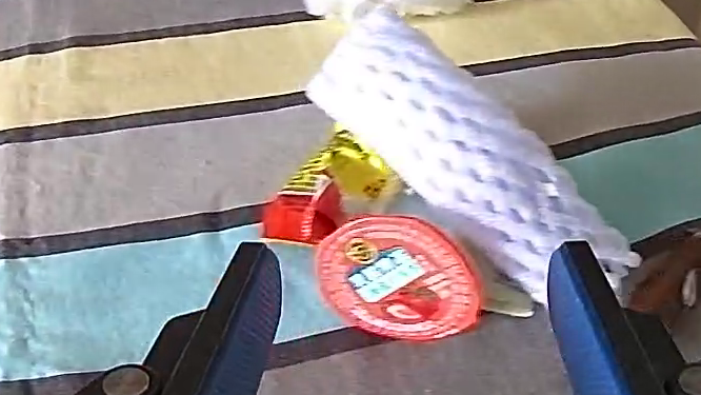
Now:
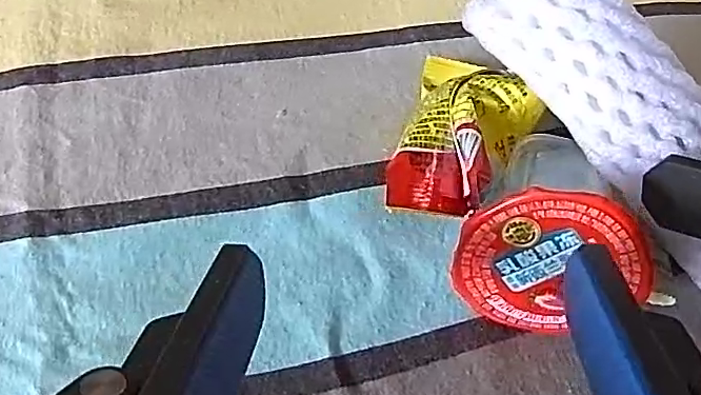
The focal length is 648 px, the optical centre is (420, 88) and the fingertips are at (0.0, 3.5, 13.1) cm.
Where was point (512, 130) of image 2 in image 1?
[379, 174]
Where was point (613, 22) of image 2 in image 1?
[431, 81]
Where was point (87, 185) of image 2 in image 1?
[50, 220]
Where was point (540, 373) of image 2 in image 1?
[402, 374]
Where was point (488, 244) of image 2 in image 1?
[339, 262]
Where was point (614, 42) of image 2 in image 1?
[432, 98]
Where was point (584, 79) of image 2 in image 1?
[406, 133]
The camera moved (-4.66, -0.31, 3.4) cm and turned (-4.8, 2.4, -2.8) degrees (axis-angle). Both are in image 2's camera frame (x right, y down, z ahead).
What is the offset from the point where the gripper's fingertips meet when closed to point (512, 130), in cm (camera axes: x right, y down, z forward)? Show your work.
Match in image 1: (379, 174)
Lens distortion: small
Corrected for the turn = (379, 174) rotated by (4.8, -2.4, 2.8) degrees = (349, 117)
Parallax in x = 349 - 512 = -163 px
Pixels from centre = 349 - 420 = -71 px
Depth = (focal length · move right - pixels from centre · move ahead) / parallax = (648 · (-4.66) - (-71) · 3.4) / (-163) = (-3019.68 - (-241.4)) / (-163) = -2778.28 / (-163) = 17.0 cm
Right of the camera = (x - centre x) · depth / focal length = (512 - 420) · 17.0 / 648 = 2.4 cm
Down from the camera = (y - centre y) · depth / focal length = (130 - 88) · 17.0 / 648 = 1.1 cm
Offset = (right, down, depth) - fingertips = (2.4, 1.1, 17.0) - (0.0, 3.5, 13.1) = (2.4, -2.4, 3.9) cm
Between the fingers? no
